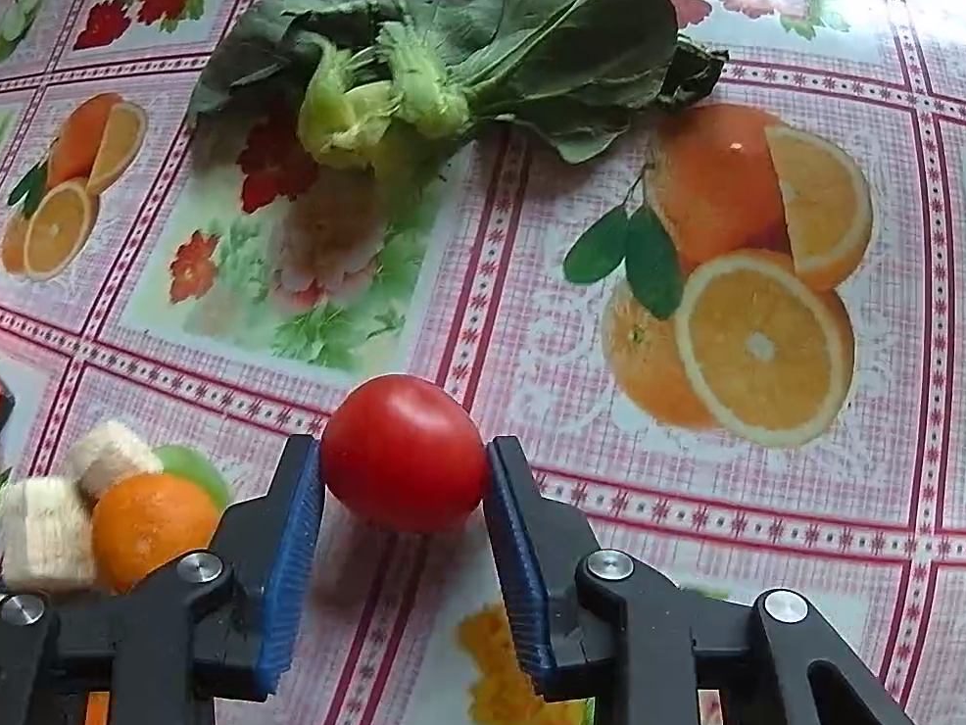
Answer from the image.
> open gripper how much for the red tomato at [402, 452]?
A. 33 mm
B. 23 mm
A
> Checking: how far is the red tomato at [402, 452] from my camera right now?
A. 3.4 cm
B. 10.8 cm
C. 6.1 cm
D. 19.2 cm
B
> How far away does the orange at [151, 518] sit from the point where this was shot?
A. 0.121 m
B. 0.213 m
A
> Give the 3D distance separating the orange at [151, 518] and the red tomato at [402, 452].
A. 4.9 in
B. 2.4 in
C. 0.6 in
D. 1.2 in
B
